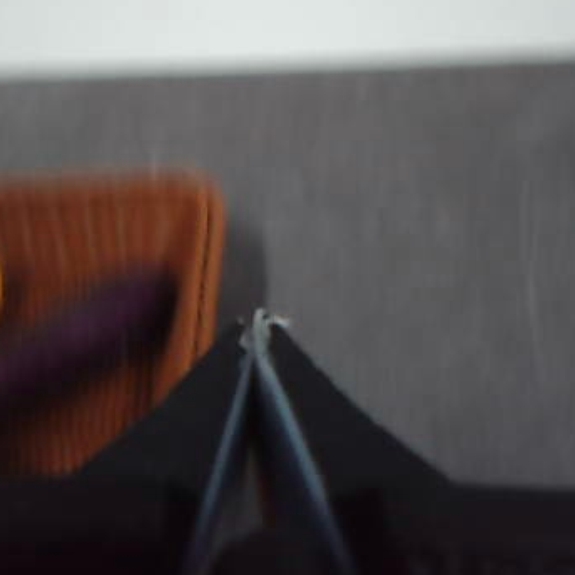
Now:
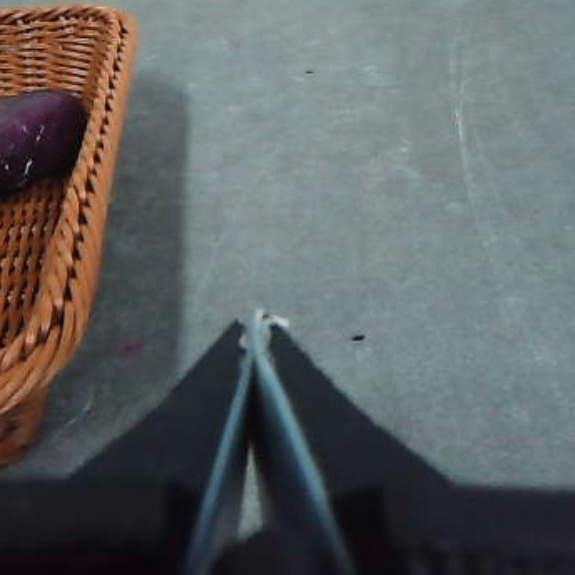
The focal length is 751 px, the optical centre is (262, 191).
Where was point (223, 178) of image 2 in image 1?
hidden
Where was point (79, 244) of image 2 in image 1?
hidden
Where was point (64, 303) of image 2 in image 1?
hidden
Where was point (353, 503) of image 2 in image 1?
on the gripper
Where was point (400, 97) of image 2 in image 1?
[471, 263]
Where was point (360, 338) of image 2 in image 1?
hidden
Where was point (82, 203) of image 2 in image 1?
hidden
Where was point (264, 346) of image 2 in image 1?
on the gripper
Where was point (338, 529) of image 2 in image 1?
on the gripper
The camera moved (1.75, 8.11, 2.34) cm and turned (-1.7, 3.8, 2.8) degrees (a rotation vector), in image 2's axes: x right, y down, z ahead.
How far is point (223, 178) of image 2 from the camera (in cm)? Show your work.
Same point in image 1: hidden, so can't triangulate
Depth: about 38.3 cm
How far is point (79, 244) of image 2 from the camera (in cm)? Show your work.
Same point in image 1: hidden, so can't triangulate
Depth: about 25.0 cm
